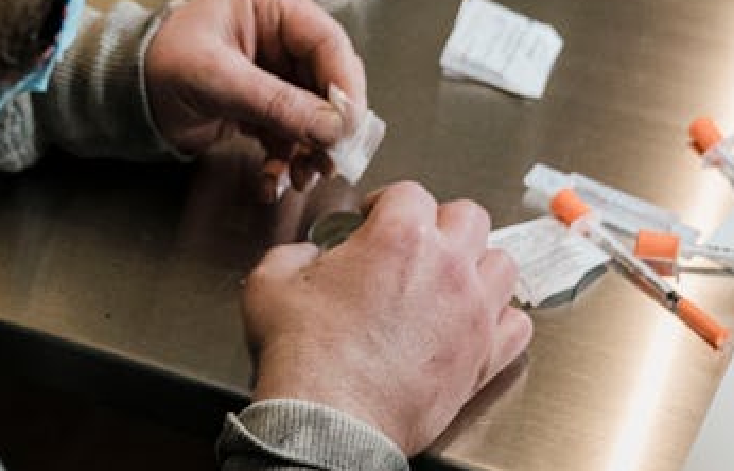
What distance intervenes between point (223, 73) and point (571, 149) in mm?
238

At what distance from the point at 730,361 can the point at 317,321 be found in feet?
0.80

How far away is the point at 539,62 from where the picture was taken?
3.61 ft

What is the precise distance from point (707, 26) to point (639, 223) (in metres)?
0.23

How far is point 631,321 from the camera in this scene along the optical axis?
943mm

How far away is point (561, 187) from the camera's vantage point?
101 cm

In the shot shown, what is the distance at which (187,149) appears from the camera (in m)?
1.02

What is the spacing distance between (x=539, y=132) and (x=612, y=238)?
110mm

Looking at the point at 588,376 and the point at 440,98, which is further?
the point at 440,98

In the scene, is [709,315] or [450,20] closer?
[709,315]

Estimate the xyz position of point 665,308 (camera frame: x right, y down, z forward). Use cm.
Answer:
(18, 4, 95)

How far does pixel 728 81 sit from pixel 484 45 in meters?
0.18

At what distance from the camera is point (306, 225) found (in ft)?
3.23

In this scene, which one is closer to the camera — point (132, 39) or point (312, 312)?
point (312, 312)

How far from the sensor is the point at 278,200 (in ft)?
3.29

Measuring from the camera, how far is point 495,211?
3.30 feet

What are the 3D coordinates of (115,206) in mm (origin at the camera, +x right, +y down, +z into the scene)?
(-160, -18, 983)

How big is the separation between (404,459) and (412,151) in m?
0.26

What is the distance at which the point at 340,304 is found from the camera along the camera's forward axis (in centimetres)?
89

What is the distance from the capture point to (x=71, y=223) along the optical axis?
0.96m

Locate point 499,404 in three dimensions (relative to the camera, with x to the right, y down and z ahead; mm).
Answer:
(74, 95, 893)
